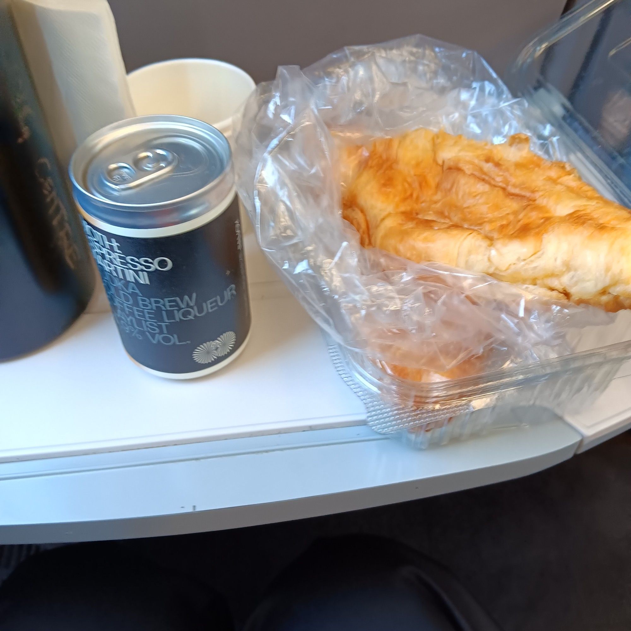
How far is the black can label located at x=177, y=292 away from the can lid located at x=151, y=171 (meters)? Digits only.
0.041
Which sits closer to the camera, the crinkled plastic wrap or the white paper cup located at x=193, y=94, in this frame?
crinkled plastic wrap
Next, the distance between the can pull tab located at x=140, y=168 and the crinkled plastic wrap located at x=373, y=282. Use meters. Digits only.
0.085
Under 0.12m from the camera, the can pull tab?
no
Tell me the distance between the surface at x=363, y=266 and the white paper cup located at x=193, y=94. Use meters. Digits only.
0.134
